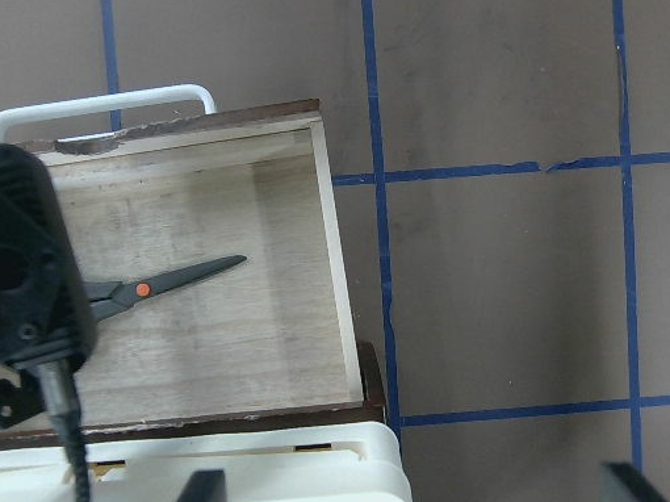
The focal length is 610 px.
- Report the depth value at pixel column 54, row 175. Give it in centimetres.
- Roughly 45.0 cm
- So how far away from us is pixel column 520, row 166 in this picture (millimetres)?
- Roughly 575 mm
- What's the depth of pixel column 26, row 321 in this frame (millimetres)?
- Roughly 240 mm
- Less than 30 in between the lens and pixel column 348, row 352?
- Yes
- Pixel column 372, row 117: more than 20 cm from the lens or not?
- Yes
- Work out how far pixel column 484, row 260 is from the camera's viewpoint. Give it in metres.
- Roughly 0.581 m
